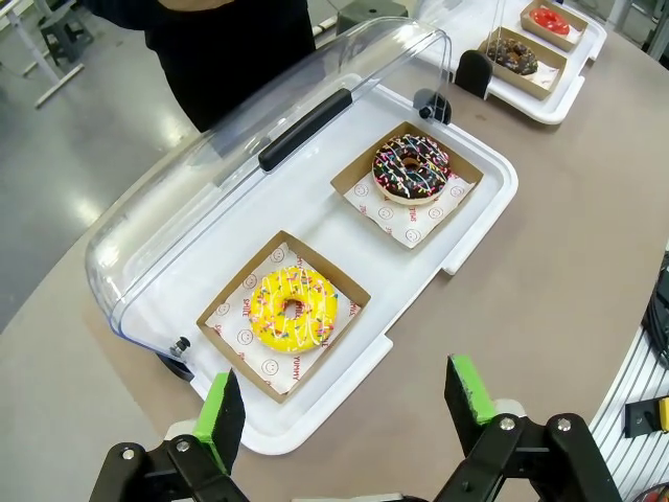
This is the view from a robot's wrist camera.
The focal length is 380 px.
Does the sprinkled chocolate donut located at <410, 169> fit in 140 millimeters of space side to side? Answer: Yes
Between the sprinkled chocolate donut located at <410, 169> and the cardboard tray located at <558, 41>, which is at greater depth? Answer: Seen from the camera, of the sprinkled chocolate donut located at <410, 169> and the cardboard tray located at <558, 41> the further one is the cardboard tray.
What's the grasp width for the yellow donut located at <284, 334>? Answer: The span of the yellow donut located at <284, 334> from edge to edge is 89 millimeters.
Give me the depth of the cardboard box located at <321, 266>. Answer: The cardboard box located at <321, 266> has a depth from the camera of 415 millimeters.
